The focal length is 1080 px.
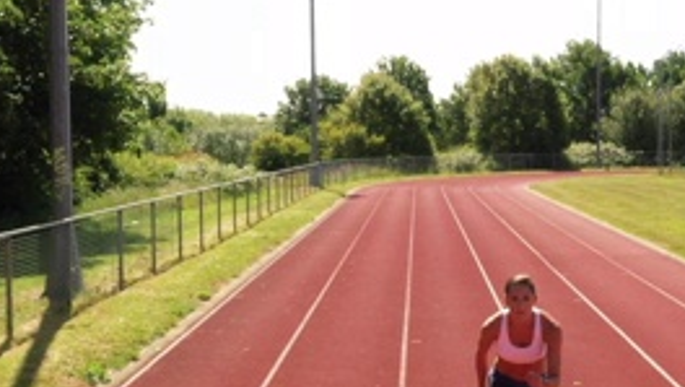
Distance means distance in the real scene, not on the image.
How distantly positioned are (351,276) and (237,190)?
1038 cm

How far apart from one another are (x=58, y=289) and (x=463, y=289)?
7.05 metres

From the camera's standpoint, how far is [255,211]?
107ft

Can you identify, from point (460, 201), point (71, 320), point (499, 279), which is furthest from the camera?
point (460, 201)

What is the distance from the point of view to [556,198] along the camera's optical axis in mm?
45672

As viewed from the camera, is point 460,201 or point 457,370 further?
point 460,201

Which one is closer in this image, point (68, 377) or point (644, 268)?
point (68, 377)

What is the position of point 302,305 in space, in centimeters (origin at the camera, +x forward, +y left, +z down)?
(1717, 63, 179)

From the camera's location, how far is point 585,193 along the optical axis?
48.7 m

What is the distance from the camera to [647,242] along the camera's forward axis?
26.7m

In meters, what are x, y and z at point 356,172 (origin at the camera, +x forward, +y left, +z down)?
(60.04, -0.84, -1.12)

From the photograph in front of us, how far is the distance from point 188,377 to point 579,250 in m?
14.9

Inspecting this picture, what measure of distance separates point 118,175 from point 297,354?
28736mm

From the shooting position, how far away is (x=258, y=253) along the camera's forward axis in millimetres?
23981

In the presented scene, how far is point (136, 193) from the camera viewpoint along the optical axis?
135 ft

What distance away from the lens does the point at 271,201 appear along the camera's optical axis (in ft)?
117

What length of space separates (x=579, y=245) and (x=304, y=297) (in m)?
10.5

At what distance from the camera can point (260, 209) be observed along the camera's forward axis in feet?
110

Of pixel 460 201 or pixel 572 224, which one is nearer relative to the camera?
pixel 572 224

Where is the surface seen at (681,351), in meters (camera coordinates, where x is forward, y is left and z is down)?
(13.17, -4.25, 1.99)

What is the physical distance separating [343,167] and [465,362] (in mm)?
43859

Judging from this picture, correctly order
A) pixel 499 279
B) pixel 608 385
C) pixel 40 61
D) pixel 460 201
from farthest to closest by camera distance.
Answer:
1. pixel 460 201
2. pixel 40 61
3. pixel 499 279
4. pixel 608 385

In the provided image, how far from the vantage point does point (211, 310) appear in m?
16.6
